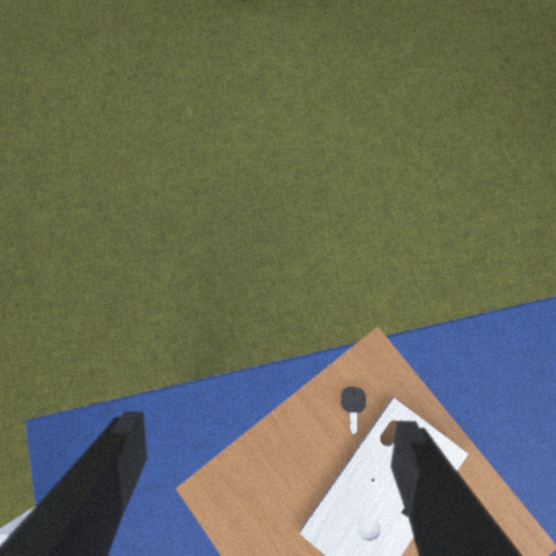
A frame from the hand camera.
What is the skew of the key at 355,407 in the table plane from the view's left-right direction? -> 87 degrees
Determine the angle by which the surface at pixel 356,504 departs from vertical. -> 90 degrees
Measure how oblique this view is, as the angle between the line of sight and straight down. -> 9 degrees
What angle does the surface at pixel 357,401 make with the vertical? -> 90 degrees
